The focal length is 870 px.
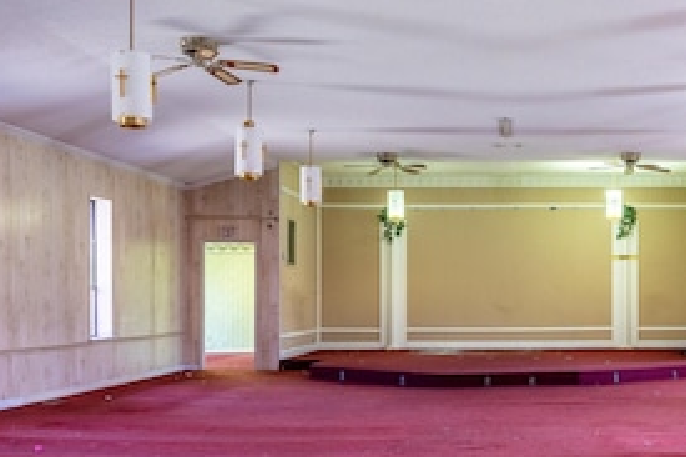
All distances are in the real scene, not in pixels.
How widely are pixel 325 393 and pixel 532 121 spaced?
4.24 m

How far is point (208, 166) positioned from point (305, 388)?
13.3 ft

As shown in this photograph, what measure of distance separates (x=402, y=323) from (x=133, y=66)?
1072 centimetres

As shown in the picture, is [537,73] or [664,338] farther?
[664,338]

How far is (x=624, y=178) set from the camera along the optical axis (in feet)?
50.9

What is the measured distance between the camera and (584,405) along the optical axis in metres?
9.12

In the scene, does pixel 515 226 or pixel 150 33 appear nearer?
pixel 150 33

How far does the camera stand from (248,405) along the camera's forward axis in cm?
992

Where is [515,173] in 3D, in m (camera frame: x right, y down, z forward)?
(3.17, -1.02, 15.78)

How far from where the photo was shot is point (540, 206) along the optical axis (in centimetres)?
1591

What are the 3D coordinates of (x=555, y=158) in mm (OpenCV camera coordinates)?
(3340, -1114, 13407)

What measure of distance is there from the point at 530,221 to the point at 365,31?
9480 mm

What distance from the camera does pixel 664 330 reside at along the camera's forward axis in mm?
15365

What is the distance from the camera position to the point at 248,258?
58.8ft

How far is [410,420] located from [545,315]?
8.10m

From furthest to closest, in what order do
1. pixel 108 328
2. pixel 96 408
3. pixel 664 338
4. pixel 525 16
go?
pixel 664 338
pixel 108 328
pixel 96 408
pixel 525 16

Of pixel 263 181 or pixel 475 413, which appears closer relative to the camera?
pixel 475 413

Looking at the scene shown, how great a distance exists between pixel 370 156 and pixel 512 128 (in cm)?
310

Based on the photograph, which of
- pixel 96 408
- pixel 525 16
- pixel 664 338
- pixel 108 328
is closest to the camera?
pixel 525 16

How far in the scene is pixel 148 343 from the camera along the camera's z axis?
1355 cm

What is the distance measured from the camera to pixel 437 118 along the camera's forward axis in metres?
10.6

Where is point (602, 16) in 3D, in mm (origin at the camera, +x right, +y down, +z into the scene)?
(2004, -1654, 6535)

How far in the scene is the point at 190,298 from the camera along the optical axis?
583 inches
